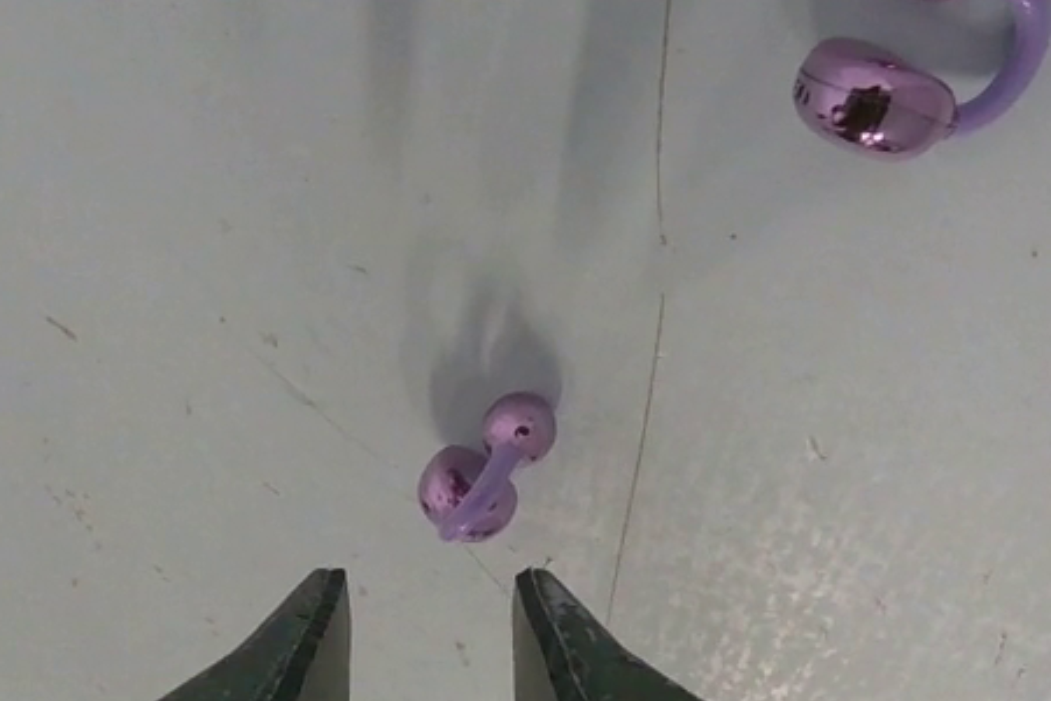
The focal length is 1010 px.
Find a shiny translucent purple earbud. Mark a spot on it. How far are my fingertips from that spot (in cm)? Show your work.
Where the fingertips would meet: pixel (431, 588), depth ~ 14.9 cm
Shiny translucent purple earbud: pixel (464, 480), depth ~ 17.9 cm
Forward = object depth - fingertip depth = 17.9 - 14.9 = 3.0 cm
Right of the fingertips ~ 0.6 cm
Down from the fingertips ~ -1.6 cm
Distance = sqrt(forward**2 + right**2 + down**2) = sqrt(3.0**2 + 0.6**2 + (-1.6)**2) = 3.5 cm
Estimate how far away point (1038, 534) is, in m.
0.16
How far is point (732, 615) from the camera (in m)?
0.19
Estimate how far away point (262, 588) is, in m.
0.24
